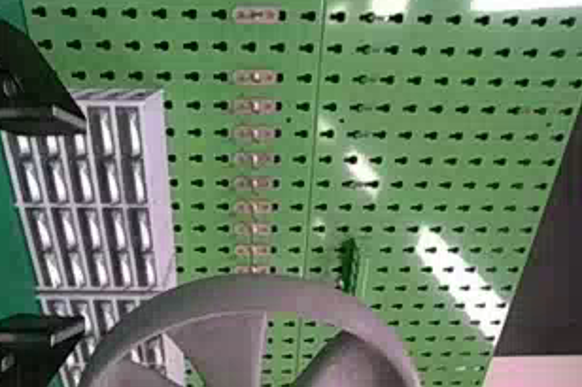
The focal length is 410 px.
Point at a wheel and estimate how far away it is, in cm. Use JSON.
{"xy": [212, 312], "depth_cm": 27.2}
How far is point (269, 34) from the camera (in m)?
0.693
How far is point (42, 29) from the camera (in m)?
0.680
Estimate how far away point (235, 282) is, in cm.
28.9
